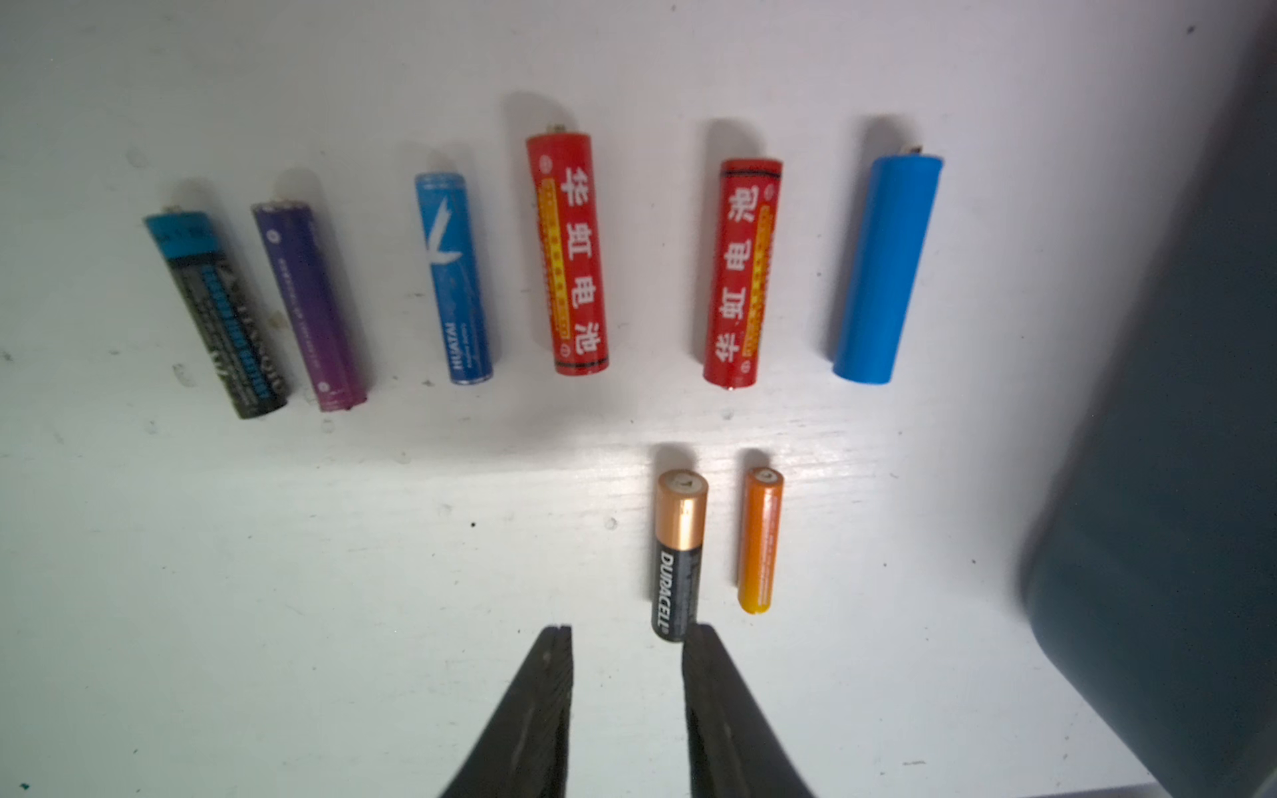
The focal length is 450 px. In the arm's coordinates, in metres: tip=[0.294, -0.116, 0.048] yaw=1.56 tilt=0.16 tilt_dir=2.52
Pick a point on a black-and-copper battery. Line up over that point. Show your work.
Black-and-copper battery: at (679, 552)
Where the gripper would land: (621, 526)
Gap right in the image: about 0.015 m
Gap up in the image: about 0.000 m
Image right, in the arm's axes = (cos(yaw), sin(yaw)) = (cos(1.56), sin(1.56)) = (0.011, 1.000)
Image up, in the arm's axes = (-sin(yaw), cos(yaw)) = (-1.000, 0.011)
Move = gap right * image right + gap up * image up = 0.015 * (0.011, 1.000) + 0.000 * (-1.000, 0.011) = (0.000, 0.015) m
Goal = tip + move = (0.294, -0.116) + (0.000, 0.015) = (0.294, -0.101) m
Distance to move = sqrt(0.000^2 + 0.015^2) = 0.015 m
Already lined up (within 0.02 m)? 0.015 < 0.02, so yes
